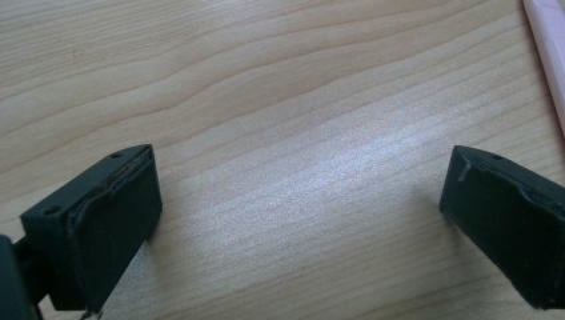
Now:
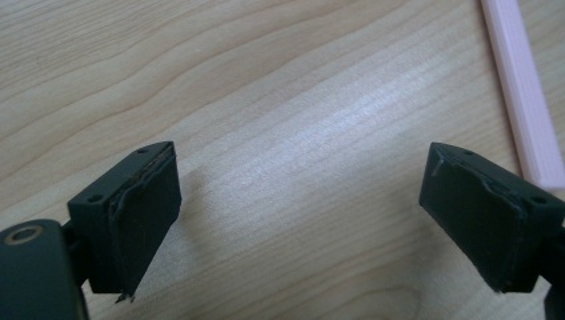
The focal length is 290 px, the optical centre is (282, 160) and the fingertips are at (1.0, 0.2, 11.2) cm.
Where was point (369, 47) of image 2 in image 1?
[416, 77]
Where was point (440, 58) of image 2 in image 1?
[491, 95]
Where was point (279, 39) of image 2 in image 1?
[321, 59]
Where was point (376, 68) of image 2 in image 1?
[422, 99]
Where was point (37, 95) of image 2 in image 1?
[67, 86]
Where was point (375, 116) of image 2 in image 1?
[419, 148]
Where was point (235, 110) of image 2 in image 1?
[269, 124]
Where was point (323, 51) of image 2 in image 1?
[367, 75]
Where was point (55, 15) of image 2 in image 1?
[100, 13]
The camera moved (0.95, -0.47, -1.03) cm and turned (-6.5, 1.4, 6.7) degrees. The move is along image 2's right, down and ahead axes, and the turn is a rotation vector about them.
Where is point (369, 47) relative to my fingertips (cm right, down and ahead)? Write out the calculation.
In image 1: (416, 77)
Lens distortion: small
With the camera's turn undone = (416, 77) rotated by (6.5, -1.4, -6.7) degrees = (400, 26)
Parallax in x = 400 − 369 = 31 px
Pixels from centre = 400 − 282 = 118 px
Depth = (focal length × move right − pixels from centre × move ahead) ÷ parallax = (290 × 0.95 − 118 × (-1.03)) ÷ 31 = (275.5 − (-121.54)) ÷ 31 = 397.04 ÷ 31 = 12.8 cm
Right of the camera = (x − centre x) × depth ÷ focal length = (369 − 282) × 12.8 ÷ 290 = 3.8 cm
Down from the camera = (y − centre y) × depth ÷ focal length = (47 − 160) × 12.8 ÷ 290 = -5.0 cm
From the fingertips = (right, down, depth) − fingertips = (3.8, -5.0, 12.8) − (1.0, 0.2, 11.2) = (2.8, -5.2, 1.6) cm
Between the fingers? no
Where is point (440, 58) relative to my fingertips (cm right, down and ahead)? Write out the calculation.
In image 1: (491, 95)
Lens distortion: small
With the camera's turn undone = (491, 95) rotated by (6.5, -1.4, -6.7) degrees = (477, 36)
Parallax in x = 477 − 440 = 37 px
Pixels from centre = 477 − 282 = 195 px
Depth = (focal length × move right − pixels from centre × move ahead) ÷ parallax = (290 × 0.95 − 195 × (-1.03)) ÷ 37 = (275.5 − (-200.85)) ÷ 37 = 476.35 ÷ 37 = 12.9 cm
Right of the camera = (x − centre x) × depth ÷ focal length = (440 − 282) × 12.9 ÷ 290 = 7.0 cm
Down from the camera = (y − centre y) × depth ÷ focal length = (58 − 160) × 12.9 ÷ 290 = -4.5 cm
From the fingertips = (right, down, depth) − fingertips = (7.0, -4.5, 12.9) − (1.0, 0.2, 11.2) = (6.0, -4.7, 1.7) cm
Between the fingers? no
